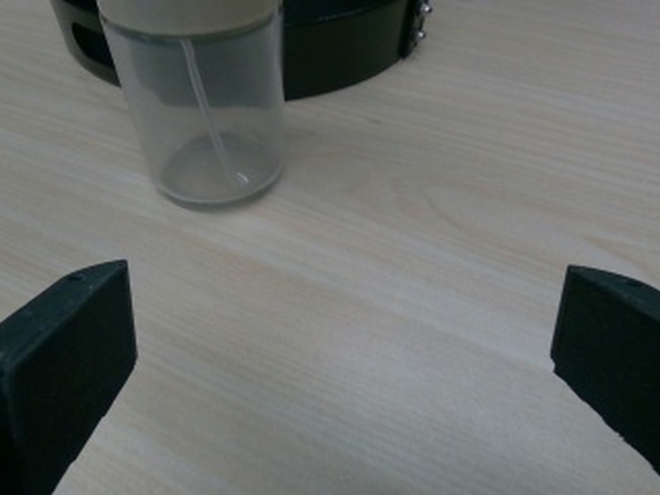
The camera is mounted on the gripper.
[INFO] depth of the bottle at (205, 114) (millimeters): 156
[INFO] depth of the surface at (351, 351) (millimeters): 150
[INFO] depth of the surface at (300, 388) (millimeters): 140
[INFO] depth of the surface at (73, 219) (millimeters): 180
